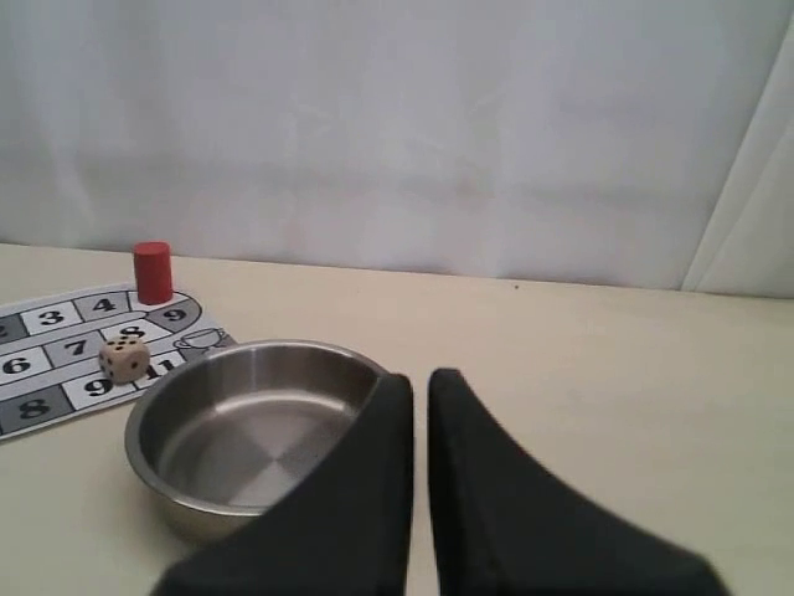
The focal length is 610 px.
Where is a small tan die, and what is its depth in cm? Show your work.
Position in the image: (122, 354)
Opposite edges: (124, 337), (124, 383)
Size in pixels = 383 − 337 = 46 px
True size ≈ 3.7 cm
Distance = focal length × true size / size in pixels = 610 × 3.7 / 46 = 49.1 cm
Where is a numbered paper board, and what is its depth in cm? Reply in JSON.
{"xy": [53, 335], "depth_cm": 55.1}
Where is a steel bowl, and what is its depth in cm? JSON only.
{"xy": [227, 433], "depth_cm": 44.2}
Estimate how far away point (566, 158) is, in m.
0.664
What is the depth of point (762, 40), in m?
0.603
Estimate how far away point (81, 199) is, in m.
0.705
